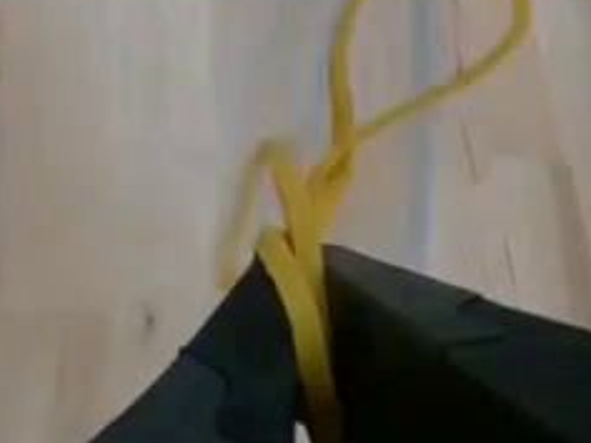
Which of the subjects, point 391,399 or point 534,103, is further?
point 534,103

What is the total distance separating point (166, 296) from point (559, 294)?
175 millimetres

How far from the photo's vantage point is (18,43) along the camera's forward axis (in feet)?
1.007

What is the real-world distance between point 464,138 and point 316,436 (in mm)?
302

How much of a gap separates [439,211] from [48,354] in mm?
175

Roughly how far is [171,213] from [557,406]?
0.263m

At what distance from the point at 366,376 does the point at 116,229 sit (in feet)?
0.779

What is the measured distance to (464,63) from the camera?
1.290ft

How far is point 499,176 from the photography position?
1.240 feet

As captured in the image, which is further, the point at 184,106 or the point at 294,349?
the point at 184,106

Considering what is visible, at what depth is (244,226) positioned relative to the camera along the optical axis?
1.048 ft

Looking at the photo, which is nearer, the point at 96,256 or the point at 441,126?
the point at 96,256

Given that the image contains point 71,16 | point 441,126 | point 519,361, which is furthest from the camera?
point 441,126

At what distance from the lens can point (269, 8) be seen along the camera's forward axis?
0.360 meters

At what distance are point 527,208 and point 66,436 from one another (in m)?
0.223

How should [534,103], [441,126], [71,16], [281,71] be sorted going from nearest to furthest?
1. [71,16]
2. [281,71]
3. [441,126]
4. [534,103]

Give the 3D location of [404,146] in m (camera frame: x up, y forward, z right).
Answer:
(0.034, 0.363, 0.047)

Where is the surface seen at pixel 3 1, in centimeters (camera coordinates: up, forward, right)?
(8.8, 31.0, -11.7)

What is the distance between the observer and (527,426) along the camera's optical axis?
0.056 meters

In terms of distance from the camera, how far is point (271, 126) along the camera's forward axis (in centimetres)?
34.0

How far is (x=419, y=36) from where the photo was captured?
38.9 cm

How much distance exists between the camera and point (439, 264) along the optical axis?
1.146 ft

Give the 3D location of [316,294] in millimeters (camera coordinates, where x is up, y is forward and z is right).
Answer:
(-8, 93, 2)
